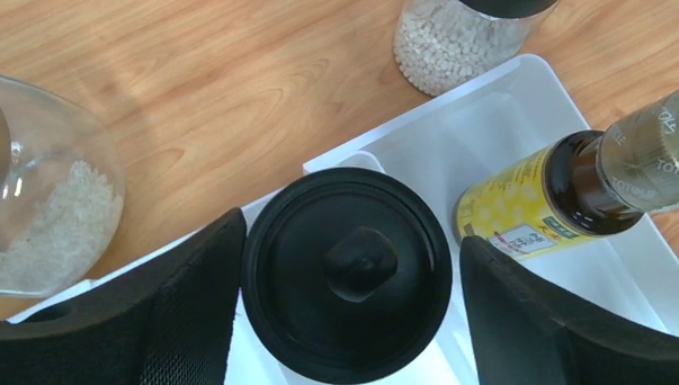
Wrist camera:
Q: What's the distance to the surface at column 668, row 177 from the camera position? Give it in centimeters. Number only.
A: 11
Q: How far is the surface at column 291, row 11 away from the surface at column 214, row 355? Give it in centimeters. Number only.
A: 22
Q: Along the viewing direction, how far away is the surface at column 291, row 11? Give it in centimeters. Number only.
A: 28
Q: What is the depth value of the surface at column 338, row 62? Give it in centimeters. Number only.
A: 28
